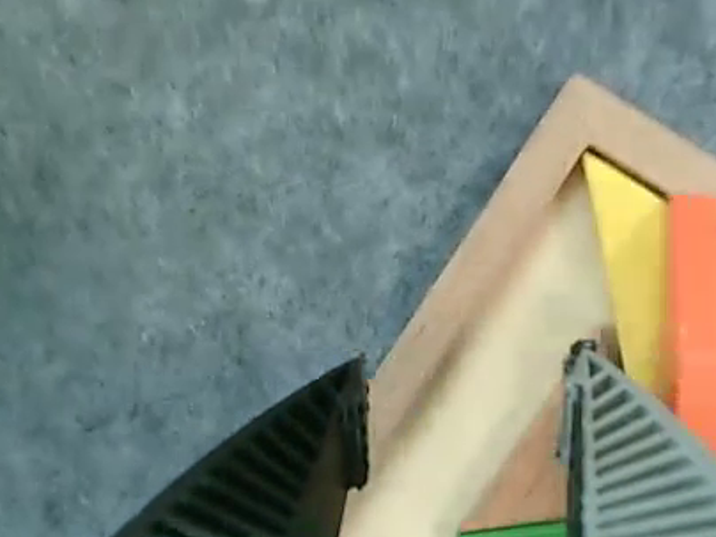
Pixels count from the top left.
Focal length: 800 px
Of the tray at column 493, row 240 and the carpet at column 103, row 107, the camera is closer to the tray.
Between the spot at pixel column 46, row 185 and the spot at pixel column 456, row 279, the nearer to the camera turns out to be the spot at pixel column 456, row 279.
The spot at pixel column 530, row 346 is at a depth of 15.6 cm.
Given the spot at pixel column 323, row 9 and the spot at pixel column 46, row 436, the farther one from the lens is the spot at pixel column 46, row 436.
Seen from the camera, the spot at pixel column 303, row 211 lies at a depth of 16.8 cm.
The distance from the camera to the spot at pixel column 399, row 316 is 16.4 cm.
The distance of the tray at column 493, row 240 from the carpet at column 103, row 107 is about 9.1 cm.
